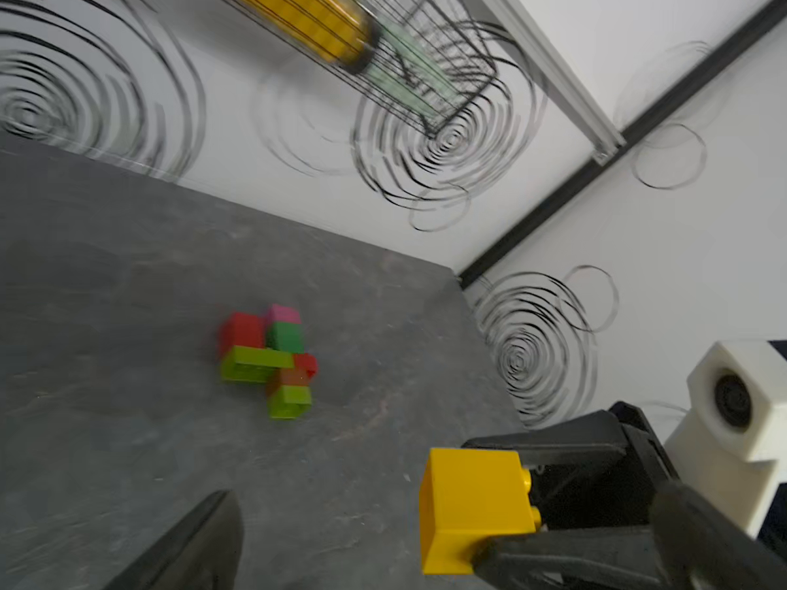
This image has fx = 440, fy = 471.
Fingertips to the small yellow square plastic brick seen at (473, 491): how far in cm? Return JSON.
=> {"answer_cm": 8.6}
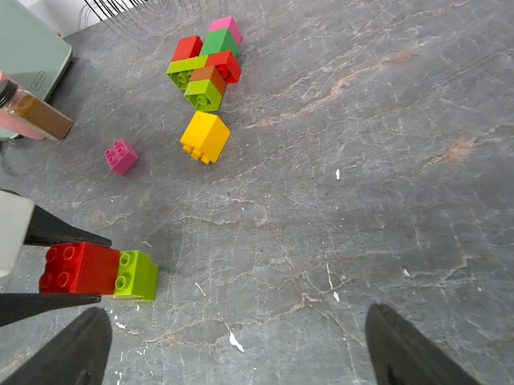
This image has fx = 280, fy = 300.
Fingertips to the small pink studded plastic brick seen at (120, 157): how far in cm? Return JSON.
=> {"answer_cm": 30.3}
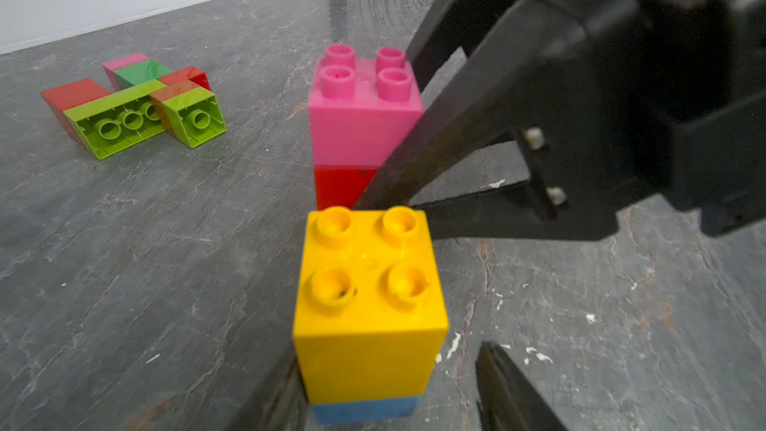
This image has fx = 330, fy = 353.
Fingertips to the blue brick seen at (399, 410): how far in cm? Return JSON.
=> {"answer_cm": 1.6}
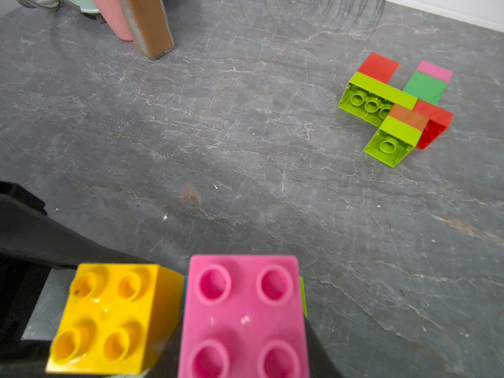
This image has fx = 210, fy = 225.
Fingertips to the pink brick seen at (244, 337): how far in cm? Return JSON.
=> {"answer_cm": 4.6}
